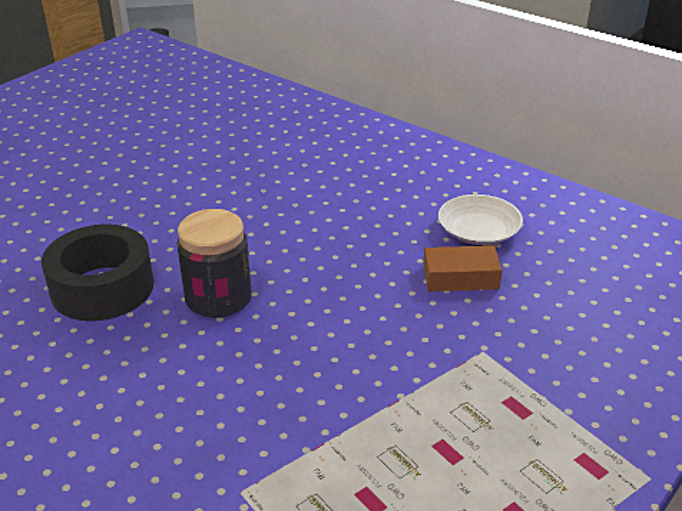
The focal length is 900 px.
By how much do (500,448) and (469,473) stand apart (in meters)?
0.043

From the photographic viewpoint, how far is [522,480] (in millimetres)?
792

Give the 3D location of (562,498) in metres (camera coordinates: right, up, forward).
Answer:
(0.192, -0.211, 0.775)

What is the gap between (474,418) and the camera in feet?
2.793

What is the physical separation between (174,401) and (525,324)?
1.238 feet

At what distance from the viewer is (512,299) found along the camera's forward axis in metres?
0.994

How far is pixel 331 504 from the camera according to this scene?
30.36 inches

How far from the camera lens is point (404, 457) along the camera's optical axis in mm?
813

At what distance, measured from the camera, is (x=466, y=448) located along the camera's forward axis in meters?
0.821

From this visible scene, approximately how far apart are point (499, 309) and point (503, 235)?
135 mm

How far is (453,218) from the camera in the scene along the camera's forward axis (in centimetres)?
111.1

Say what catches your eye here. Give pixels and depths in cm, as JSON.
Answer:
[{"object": "block", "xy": [462, 268], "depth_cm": 99.5}, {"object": "bowl", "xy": [480, 219], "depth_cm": 111.4}, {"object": "jar", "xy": [214, 262], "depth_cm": 92.1}]

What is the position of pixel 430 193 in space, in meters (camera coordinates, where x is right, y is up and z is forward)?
(0.117, 0.080, 1.169)

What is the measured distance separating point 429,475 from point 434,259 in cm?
28.7

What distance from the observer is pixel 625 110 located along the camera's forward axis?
1.253 meters
